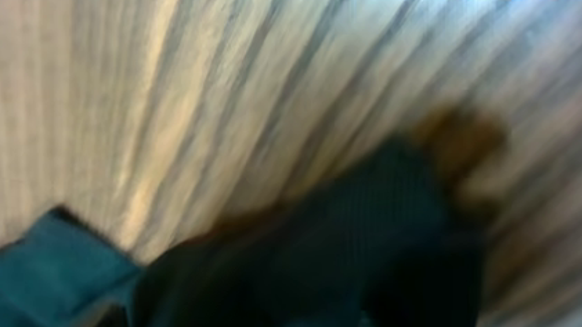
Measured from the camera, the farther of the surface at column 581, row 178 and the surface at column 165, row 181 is the surface at column 165, row 181.
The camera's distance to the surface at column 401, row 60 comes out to 73 mm.
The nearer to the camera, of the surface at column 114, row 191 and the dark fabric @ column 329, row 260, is the dark fabric @ column 329, row 260.
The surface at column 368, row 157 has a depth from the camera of 84 mm.
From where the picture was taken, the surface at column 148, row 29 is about 92 mm away.
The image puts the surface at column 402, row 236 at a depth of 81 mm.
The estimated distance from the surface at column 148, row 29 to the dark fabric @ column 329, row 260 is 60 mm.
